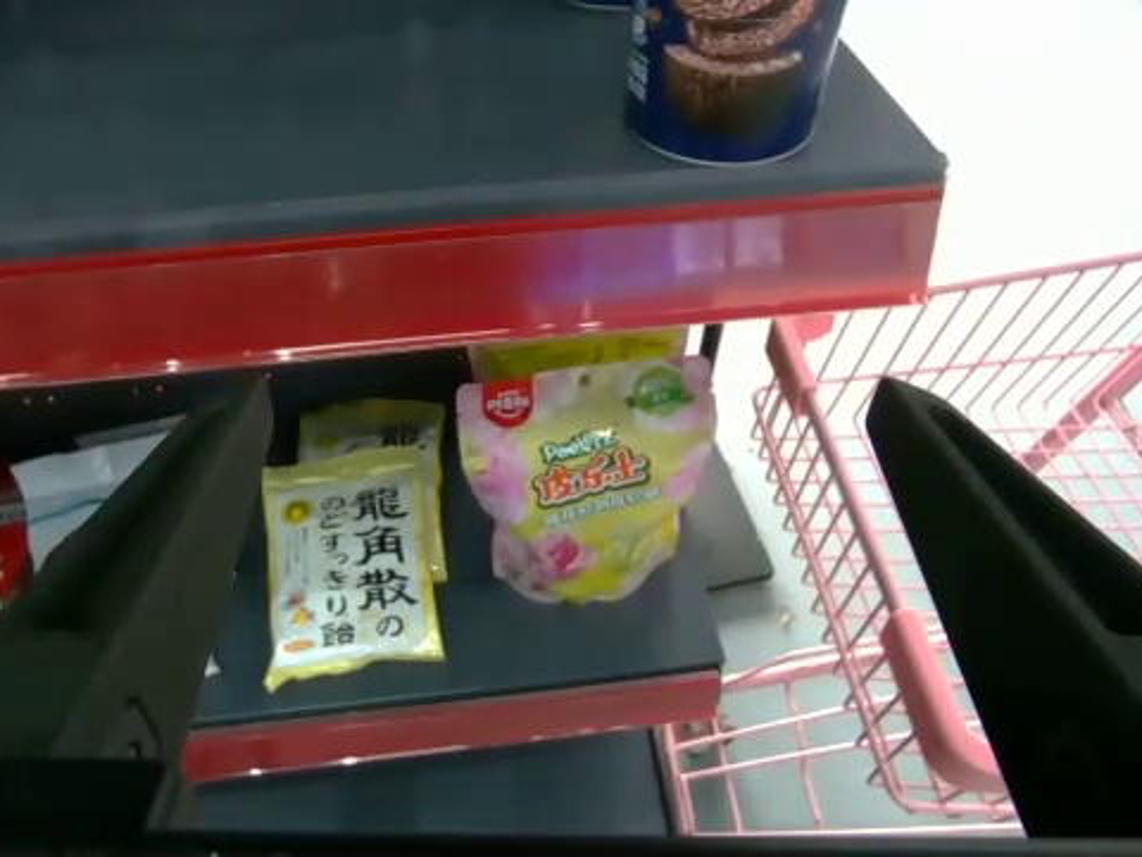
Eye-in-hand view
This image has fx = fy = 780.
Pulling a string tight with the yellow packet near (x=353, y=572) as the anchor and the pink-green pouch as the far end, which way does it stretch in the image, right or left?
Right.
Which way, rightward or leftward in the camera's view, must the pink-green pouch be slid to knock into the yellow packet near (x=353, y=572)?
Leftward.
